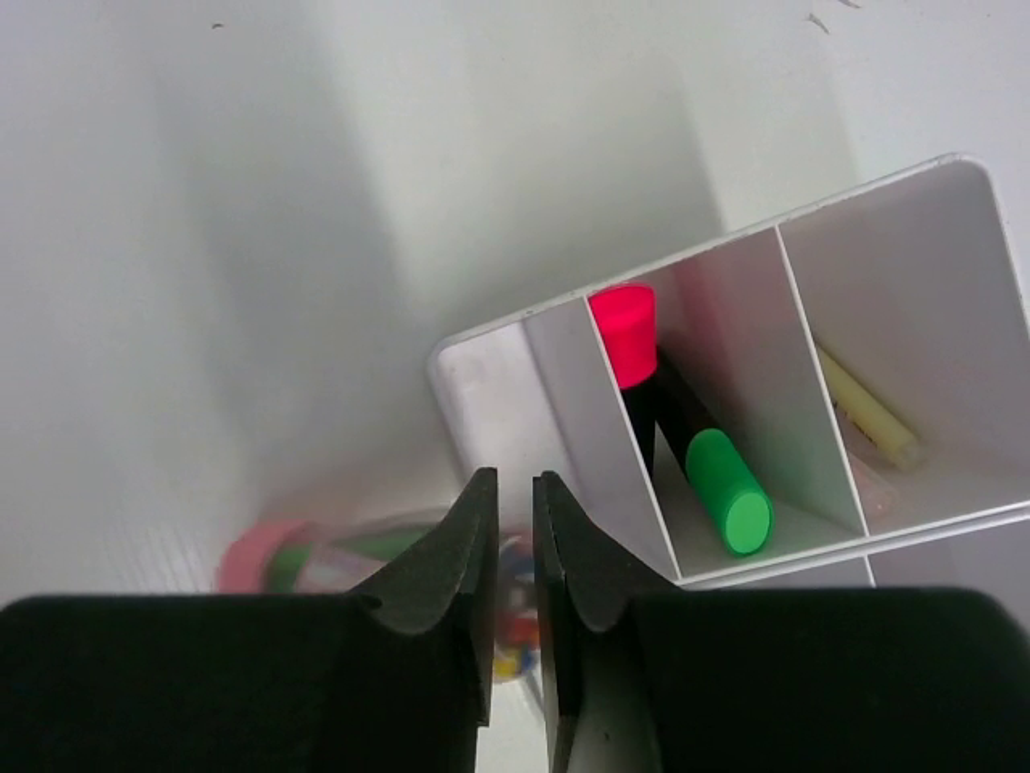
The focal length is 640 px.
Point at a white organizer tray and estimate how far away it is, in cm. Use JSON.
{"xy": [892, 269], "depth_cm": 19.2}
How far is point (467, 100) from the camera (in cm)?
26.0
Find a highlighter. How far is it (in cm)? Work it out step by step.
Pixel: (731, 495)
Edges: (681, 466), (729, 439)
Apparent size = √((729 - 681)² + (466 - 439)²) = 55 px
Actual size ≈ 1.7 cm
Distance = focal length × actual size / apparent size = 640 × 1.7 / 55 = 19.8 cm
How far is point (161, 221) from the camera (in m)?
0.239
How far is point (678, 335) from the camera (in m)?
0.244
